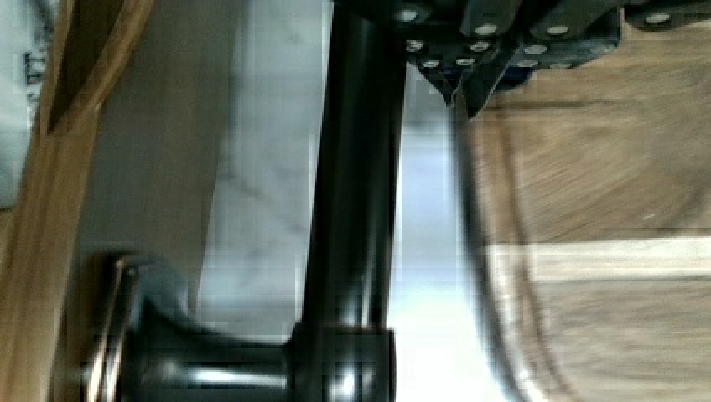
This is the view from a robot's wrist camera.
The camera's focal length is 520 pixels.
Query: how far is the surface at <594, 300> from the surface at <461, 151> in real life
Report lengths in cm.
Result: Roughly 7.6 centimeters.
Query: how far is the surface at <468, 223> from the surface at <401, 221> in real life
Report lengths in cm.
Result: Roughly 2.6 centimeters.
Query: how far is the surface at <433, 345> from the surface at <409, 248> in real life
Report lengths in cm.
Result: Roughly 3.7 centimeters.
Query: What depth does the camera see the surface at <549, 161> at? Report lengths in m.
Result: Around 0.208 meters.
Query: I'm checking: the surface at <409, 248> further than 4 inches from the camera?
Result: yes
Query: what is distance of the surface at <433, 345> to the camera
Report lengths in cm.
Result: Looks like 19.1 centimeters.
